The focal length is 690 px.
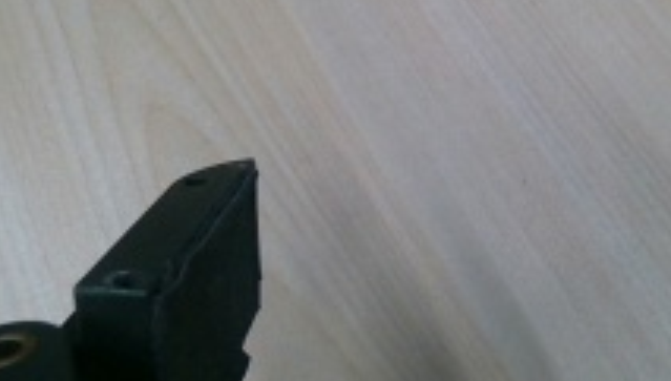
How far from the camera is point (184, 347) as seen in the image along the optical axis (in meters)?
0.073

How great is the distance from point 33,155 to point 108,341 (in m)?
0.103

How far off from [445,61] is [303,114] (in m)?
0.036

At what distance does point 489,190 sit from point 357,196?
0.096 ft

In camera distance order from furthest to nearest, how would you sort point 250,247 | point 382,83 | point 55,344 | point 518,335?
point 382,83, point 518,335, point 250,247, point 55,344

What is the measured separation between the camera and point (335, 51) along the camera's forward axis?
16.3 centimetres

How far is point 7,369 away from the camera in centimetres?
6.6

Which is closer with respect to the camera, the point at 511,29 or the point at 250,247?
the point at 250,247

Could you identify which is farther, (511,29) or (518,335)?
(511,29)

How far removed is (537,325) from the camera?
138 millimetres

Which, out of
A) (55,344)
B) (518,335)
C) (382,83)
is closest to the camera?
(55,344)

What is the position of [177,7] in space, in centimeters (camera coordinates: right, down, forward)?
(-3.8, -4.5, 17.0)

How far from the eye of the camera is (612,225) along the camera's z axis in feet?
0.473

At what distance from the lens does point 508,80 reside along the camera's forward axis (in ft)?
0.518

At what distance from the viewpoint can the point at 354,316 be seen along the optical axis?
0.466 ft

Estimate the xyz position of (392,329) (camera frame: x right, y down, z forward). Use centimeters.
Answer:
(1.2, 2.8, 14.0)

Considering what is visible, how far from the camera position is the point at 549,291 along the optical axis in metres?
0.140

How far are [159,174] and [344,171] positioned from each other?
4.1cm

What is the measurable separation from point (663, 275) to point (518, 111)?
0.157 ft

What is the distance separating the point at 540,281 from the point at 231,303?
0.078 metres

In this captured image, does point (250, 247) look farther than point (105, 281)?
Yes

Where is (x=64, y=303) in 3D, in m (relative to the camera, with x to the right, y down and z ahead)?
(-0.055, 0.023, 0.147)

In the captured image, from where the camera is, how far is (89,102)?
16.3 centimetres
